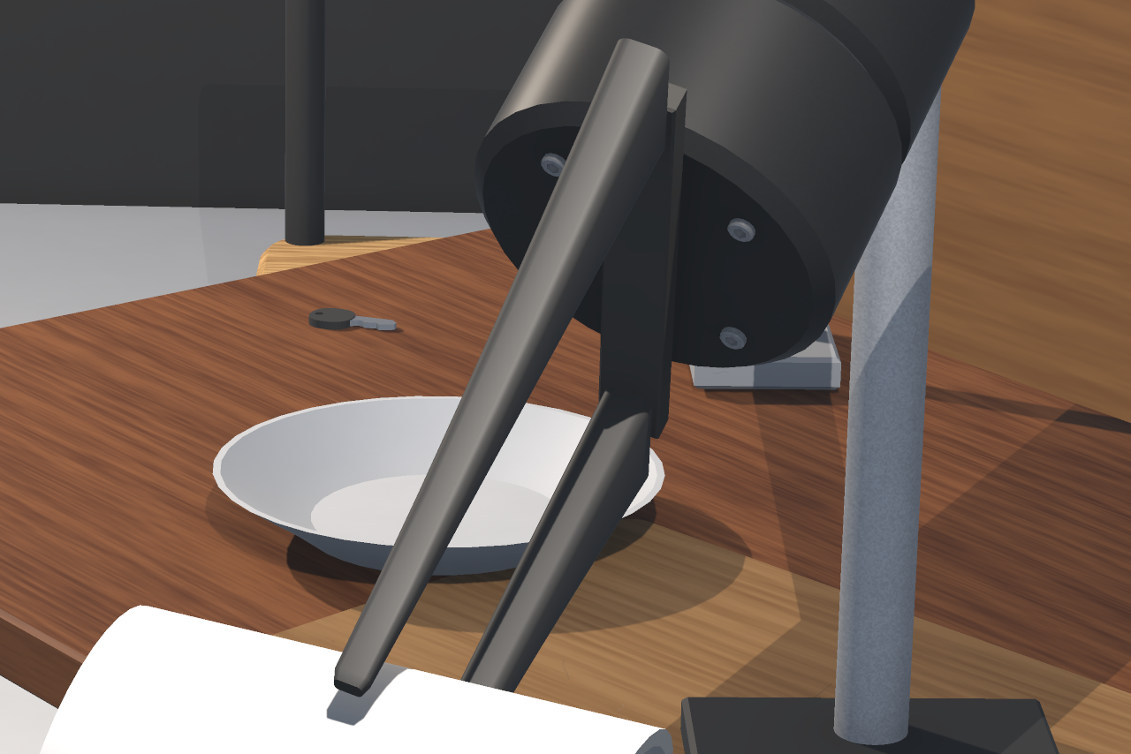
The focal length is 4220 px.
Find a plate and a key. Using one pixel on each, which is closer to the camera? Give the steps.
Plate: at (381, 468), depth ≈ 171.7 cm
Key: at (346, 320), depth ≈ 192.3 cm
Comparison: 171.7 < 192.3
Closer to the camera: plate
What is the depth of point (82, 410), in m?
1.806
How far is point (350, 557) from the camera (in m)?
1.620
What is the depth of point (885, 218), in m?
1.379
